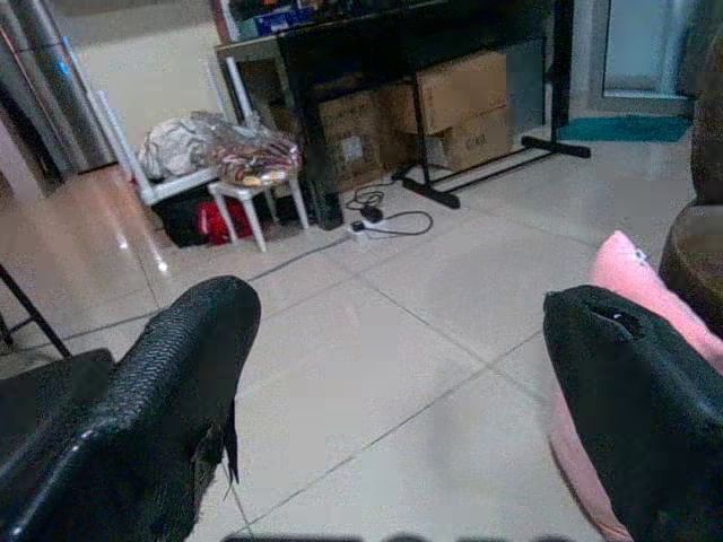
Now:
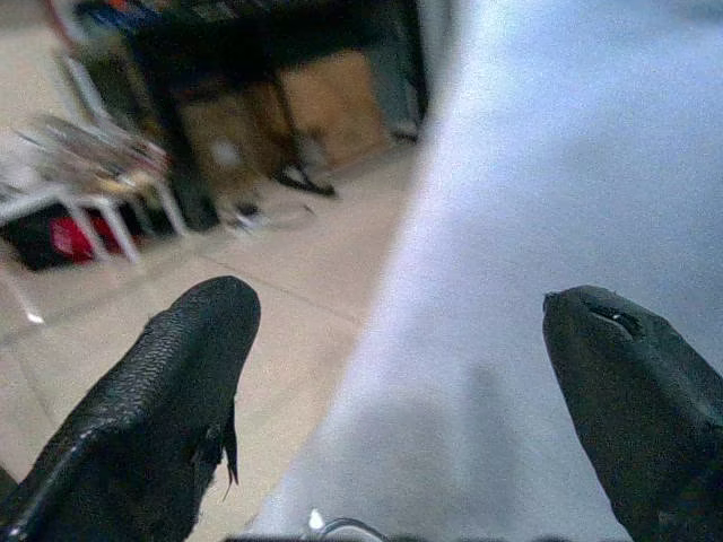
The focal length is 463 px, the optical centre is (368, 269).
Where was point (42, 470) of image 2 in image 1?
on the gripper
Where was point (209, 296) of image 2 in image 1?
on the gripper
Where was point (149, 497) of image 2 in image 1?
on the gripper
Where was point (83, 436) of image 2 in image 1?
on the gripper
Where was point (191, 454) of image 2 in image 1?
on the gripper
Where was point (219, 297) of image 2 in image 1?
on the gripper
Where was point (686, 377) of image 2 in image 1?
on the gripper
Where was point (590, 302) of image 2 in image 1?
on the gripper
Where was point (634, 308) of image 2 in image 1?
on the gripper
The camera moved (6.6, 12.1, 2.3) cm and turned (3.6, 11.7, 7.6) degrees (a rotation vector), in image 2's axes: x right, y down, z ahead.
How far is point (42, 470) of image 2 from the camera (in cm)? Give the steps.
In image 1: it moves with the camera, so can't triangulate
Depth by eye ≈ 5.4 cm
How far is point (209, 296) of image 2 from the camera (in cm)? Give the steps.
In image 1: it moves with the camera, so can't triangulate
Depth by eye ≈ 8.3 cm
